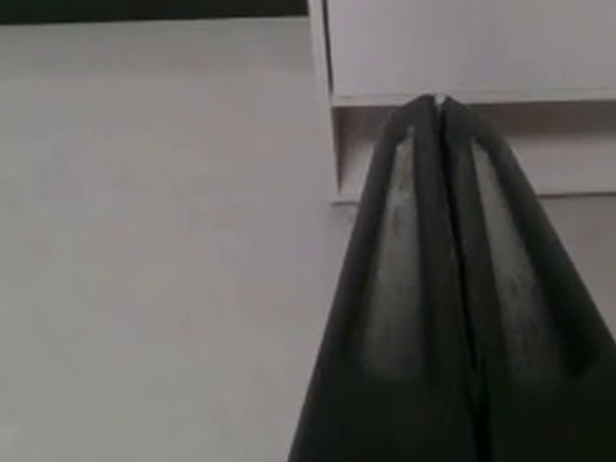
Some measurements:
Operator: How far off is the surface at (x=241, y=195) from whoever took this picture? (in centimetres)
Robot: The camera is 66.1 cm from the surface at (x=241, y=195).
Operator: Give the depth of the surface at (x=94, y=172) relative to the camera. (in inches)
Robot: Around 26.8 in.
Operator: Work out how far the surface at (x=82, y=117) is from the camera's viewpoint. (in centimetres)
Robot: Looks like 71.1 cm.
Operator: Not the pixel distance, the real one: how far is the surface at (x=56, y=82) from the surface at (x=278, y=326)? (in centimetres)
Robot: Roughly 31.1 cm.
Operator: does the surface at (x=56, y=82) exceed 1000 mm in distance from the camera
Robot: No.
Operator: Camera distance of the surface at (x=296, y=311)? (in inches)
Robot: Roughly 23.9 in.
